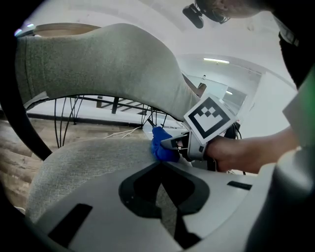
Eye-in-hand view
Between the surface at (184, 94) and the surface at (128, 58), the nearer to the camera turns out to be the surface at (128, 58).
The surface at (132, 71) appears at a camera distance of 0.196 m.
In the real scene, the surface at (132, 71) and the surface at (105, 154) are separated by 0.242 m, point to point.
The surface at (184, 94) and the surface at (162, 189) sit about 0.299 m from each other.
The surface at (105, 154) is at a depth of 0.132 m.
The distance from the camera to the surface at (203, 139) is 0.107 m.
Relative to the camera, the surface at (162, 189) sits at a depth of 0.123 m.
